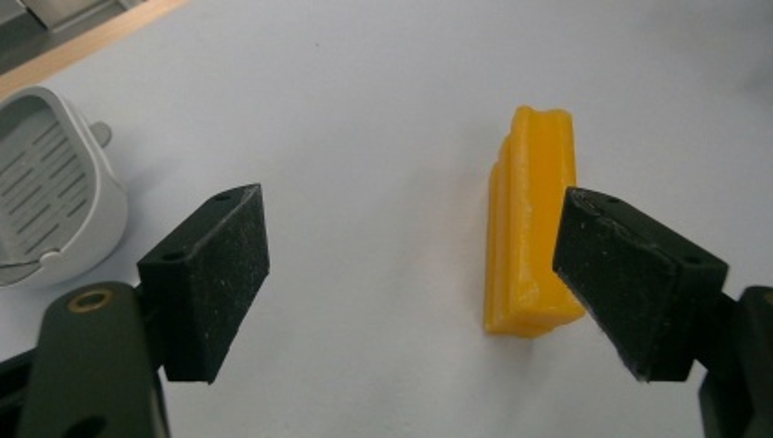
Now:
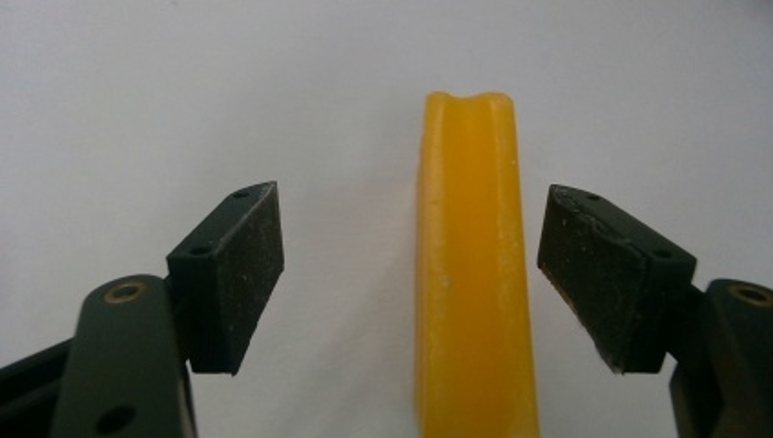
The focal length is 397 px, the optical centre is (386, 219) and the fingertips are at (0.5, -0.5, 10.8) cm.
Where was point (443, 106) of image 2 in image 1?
[527, 119]
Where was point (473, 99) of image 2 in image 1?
[547, 114]
